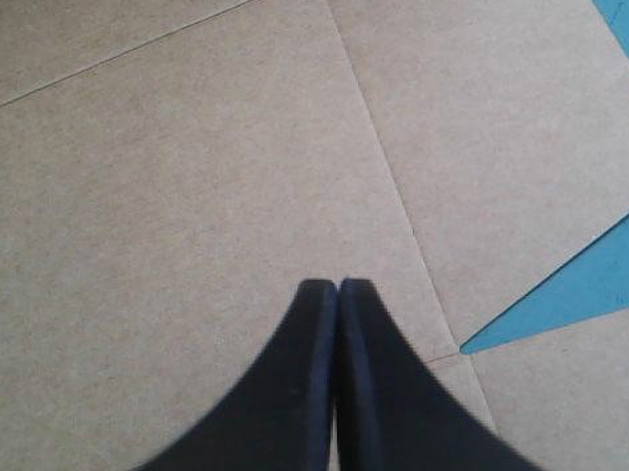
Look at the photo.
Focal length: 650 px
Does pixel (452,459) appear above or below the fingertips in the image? Below
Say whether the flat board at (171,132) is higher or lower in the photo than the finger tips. Higher
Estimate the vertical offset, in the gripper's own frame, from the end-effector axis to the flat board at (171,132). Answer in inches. Down 0.9in
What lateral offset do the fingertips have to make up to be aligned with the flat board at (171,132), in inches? Left 2.9in
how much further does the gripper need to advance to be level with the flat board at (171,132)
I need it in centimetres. 17.8cm
